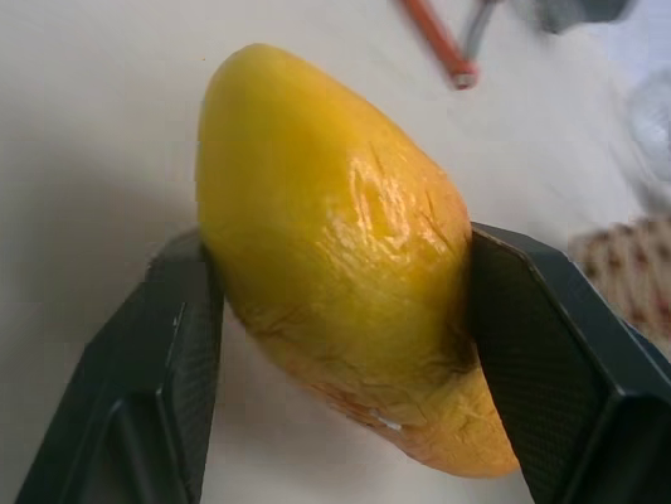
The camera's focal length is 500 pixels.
Locate the mango with one point. Don't guess: give "can't see it" if it isn't shown.
(341, 266)
